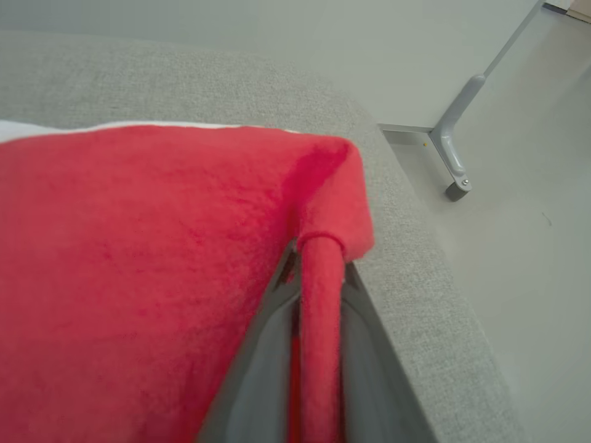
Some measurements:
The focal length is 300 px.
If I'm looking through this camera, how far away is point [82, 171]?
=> 12.7 cm
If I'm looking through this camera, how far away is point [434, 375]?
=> 14.5 cm
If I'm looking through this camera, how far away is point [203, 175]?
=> 13.8 cm
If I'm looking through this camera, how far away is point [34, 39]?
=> 20.5 cm
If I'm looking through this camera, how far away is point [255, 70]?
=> 25.2 cm
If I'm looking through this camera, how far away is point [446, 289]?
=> 17.6 cm
